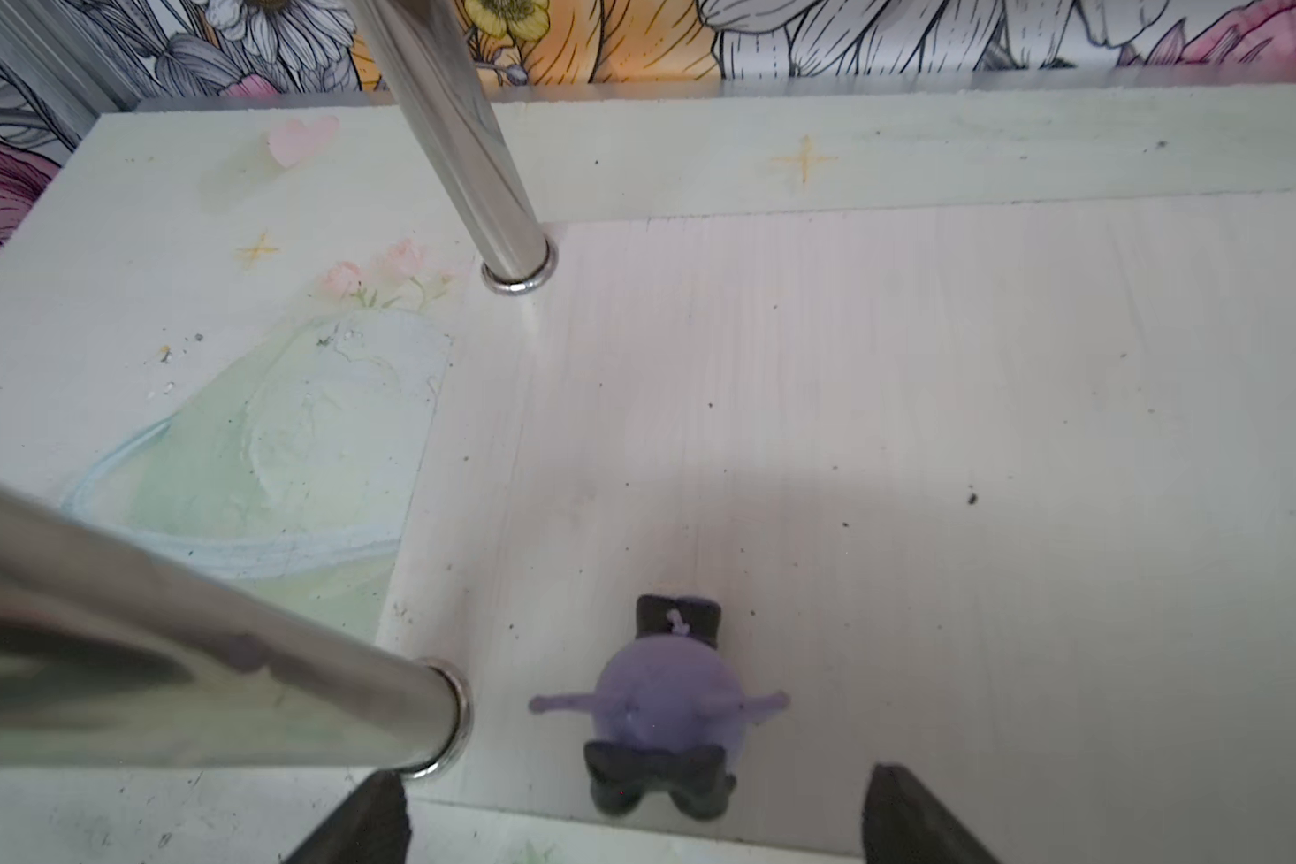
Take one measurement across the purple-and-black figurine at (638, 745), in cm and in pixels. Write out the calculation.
Real size ~ 3.7 cm
Endpoints: (592, 790), (725, 664)
Apparent size = sqrt((725 - 592)**2 + (790 - 664)**2) = 183 px
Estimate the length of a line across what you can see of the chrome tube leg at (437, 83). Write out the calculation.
Real size ~ 2.6 cm
Endpoints: (397, 103), (474, 65)
Apparent size = sqrt((474 - 397)**2 + (103 - 65)**2) = 86 px
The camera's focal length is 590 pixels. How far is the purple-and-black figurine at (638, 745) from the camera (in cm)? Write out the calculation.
Depth = focal length * real size / apparent size = 590 * 3.7 / 183 = 11.9 cm
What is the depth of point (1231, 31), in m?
0.33
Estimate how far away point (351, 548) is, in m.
0.27
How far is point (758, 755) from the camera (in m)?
0.15
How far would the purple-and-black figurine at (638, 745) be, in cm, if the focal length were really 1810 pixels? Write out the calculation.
Depth = focal length * real size / apparent size = 1810 * 3.7 / 183 = 36.6 cm
